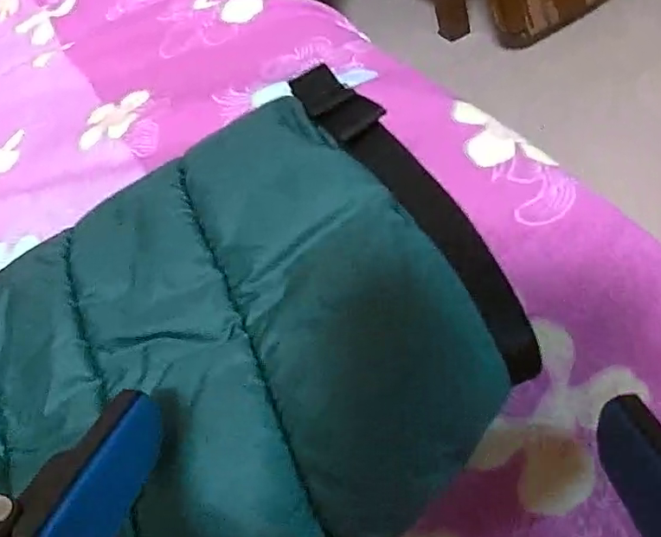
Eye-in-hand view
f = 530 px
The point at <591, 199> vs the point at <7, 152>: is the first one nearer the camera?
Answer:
yes
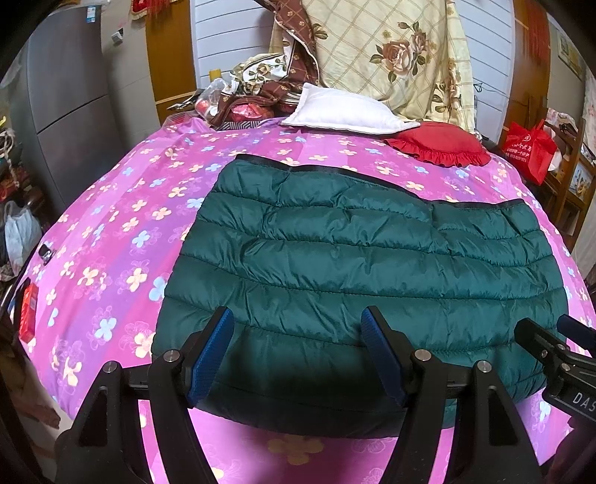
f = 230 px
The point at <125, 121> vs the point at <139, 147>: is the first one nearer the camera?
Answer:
no
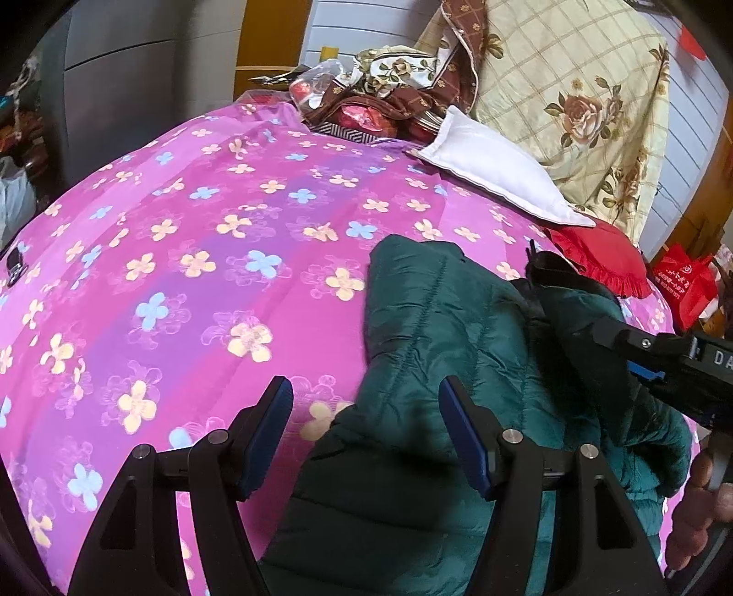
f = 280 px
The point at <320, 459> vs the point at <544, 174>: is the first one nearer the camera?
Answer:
yes
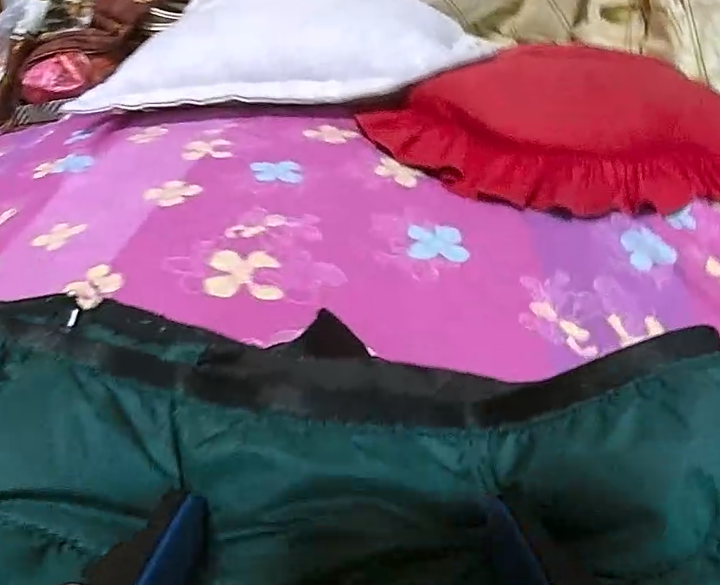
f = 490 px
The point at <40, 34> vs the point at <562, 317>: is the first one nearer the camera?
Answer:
no
